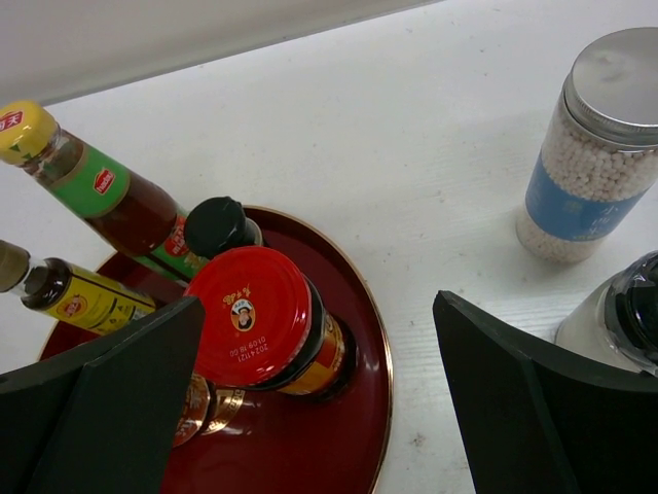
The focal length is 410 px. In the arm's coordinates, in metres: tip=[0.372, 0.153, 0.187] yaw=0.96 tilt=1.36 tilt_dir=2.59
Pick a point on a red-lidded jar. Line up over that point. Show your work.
Red-lidded jar: pixel (270, 337)
Going straight down, the gripper lands at: (382, 375)
Offset right in the picture ≈ -0.029 m
Offset up in the picture ≈ -0.003 m
Picture right, in the arm's axes = (cos(yaw), sin(yaw)) = (cos(0.96), sin(0.96)) = (0.574, 0.819)
Picture up, in the arm's axes = (-sin(yaw), cos(yaw)) = (-0.819, 0.574)
Move = offset right × picture right + offset up × picture up = -0.029 × (0.574, 0.819) + (-0.003) × (-0.819, 0.574) = (-0.014, -0.025) m
Goal = tip + move = (0.372, 0.153) + (-0.014, -0.025) = (0.358, 0.128) m
Distance to move = √((-0.014)² + (-0.025)²) = 0.029 m
Lined up before the move (within 0.02 m)? 0.029 ≥ 0.02, so no
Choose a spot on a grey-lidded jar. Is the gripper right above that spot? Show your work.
Grey-lidded jar: pixel (597, 162)
Going straight down, the gripper lands at: (382, 375)
Offset right in the picture ≈ 0.125 m
Offset up in the picture ≈ 0.072 m
Picture right, in the arm's axes = (cos(yaw), sin(yaw)) = (cos(0.96), sin(0.96)) = (0.574, 0.819)
Picture up, in the arm's axes = (-sin(yaw), cos(yaw)) = (-0.819, 0.574)
Move = offset right × picture right + offset up × picture up = 0.125 × (0.574, 0.819) + 0.072 × (-0.819, 0.574) = (0.013, 0.144) m
Goal = tip + move = (0.372, 0.153) + (0.013, 0.144) = (0.385, 0.297) m
Distance to move = √(0.013² + 0.144²) = 0.145 m
Lined up (within 0.02 m)? 0.145 ≥ 0.02, so no
